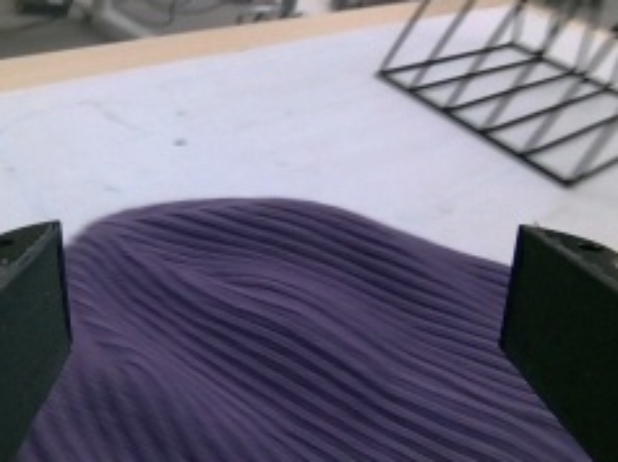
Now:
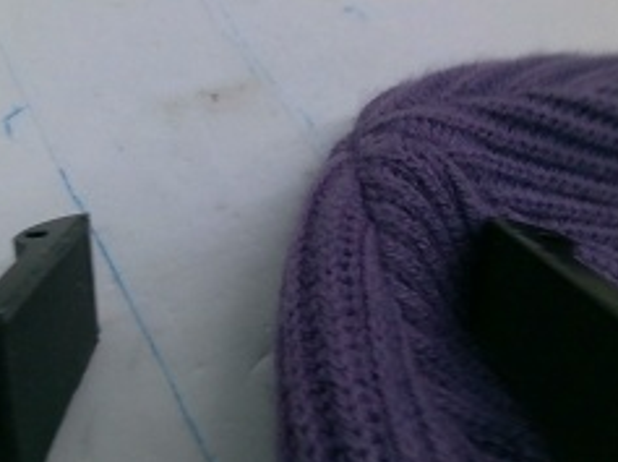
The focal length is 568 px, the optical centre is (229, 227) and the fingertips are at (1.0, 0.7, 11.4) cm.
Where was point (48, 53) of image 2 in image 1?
out of view
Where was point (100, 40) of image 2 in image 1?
out of view
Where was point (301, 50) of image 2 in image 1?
[76, 210]
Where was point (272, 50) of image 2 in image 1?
[60, 211]
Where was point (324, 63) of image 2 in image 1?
[89, 216]
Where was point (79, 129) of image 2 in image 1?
out of view
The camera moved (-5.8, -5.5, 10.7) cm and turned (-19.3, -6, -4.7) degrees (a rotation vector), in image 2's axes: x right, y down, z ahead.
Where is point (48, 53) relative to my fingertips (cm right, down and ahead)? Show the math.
In image 1: out of view, so can't triangulate
Depth by eye: about 13.5 cm
Right of the camera = (x - centre x) * depth / focal length = (48 - 229) * 13.5 / 568 = -4.3 cm
Down from the camera = (y - centre y) * depth / focal length = (53 - 227) * 13.5 / 568 = -4.1 cm
Offset = (right, down, depth) - fingertips = (-4.3, -4.1, 13.5) - (1.0, 0.7, 11.4) = (-5.3, -4.8, 2.1) cm
Between the fingers? no
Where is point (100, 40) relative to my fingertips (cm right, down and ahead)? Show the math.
In image 1: out of view, so can't triangulate
Depth by eye: about 14.0 cm
Right of the camera = (x - centre x) * depth / focal length = (100 - 229) * 14.0 / 568 = -3.2 cm
Down from the camera = (y - centre y) * depth / focal length = (40 - 227) * 14.0 / 568 = -4.6 cm
Offset = (right, down, depth) - fingertips = (-3.2, -4.6, 14.0) - (1.0, 0.7, 11.4) = (-4.2, -5.3, 2.6) cm
Between the fingers? no
